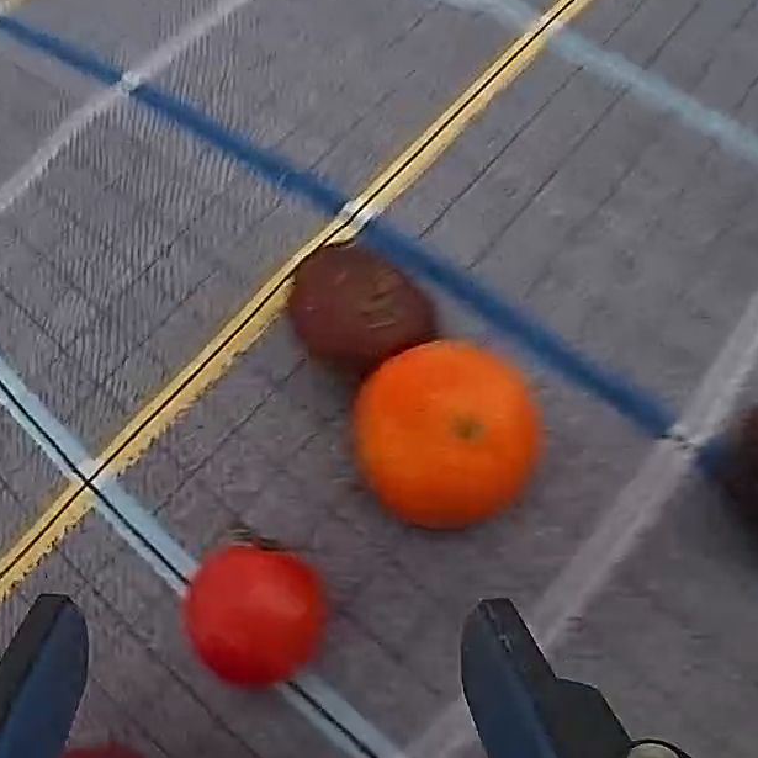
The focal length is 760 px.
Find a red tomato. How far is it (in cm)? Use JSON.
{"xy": [250, 598], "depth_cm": 15.6}
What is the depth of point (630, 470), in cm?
17.1
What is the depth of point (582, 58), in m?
0.220
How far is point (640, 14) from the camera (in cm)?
22.3
